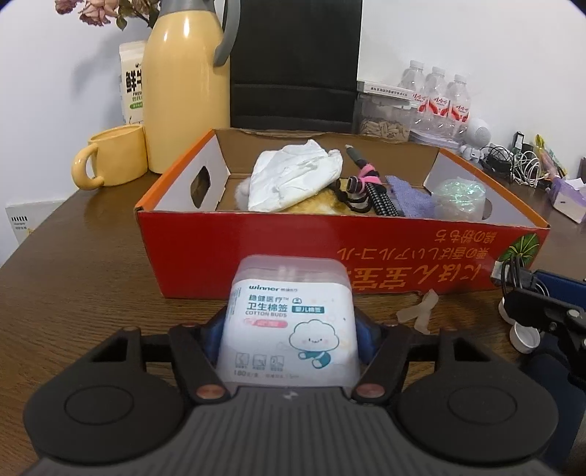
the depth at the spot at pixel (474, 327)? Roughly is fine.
Depth: 17 centimetres.

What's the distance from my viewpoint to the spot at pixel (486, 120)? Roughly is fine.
It's about 56 centimetres away.

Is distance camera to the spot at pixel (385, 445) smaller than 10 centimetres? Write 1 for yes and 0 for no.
1

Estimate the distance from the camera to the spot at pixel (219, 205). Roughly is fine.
That's 29 centimetres.

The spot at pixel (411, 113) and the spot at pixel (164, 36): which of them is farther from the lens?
The spot at pixel (411, 113).

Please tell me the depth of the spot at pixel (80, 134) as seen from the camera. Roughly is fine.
The camera is 54 centimetres from the spot at pixel (80, 134).

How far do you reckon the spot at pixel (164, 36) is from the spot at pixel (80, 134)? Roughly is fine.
49 centimetres or so.

